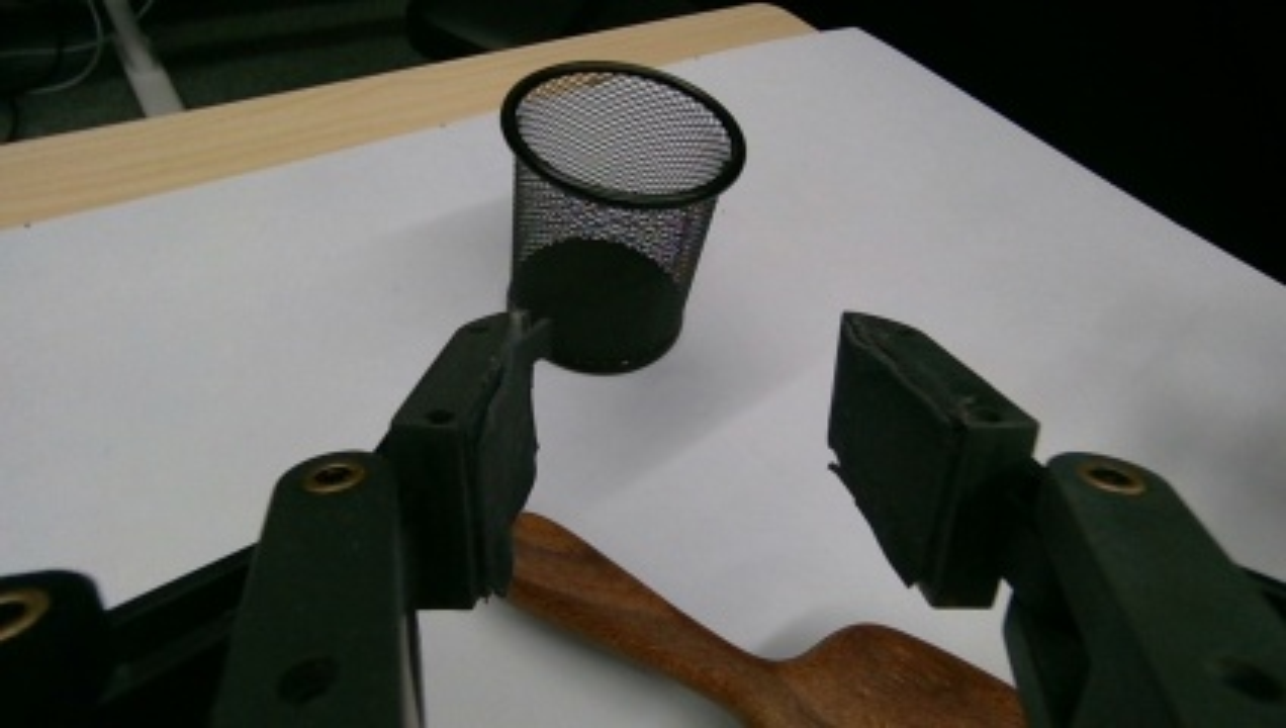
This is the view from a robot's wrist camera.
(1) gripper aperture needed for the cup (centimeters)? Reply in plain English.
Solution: 7.4cm or so.
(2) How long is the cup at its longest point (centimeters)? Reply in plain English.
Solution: Around 12.6cm long.
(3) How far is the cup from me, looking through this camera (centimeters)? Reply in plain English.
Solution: The cup sits about 27.3cm away.
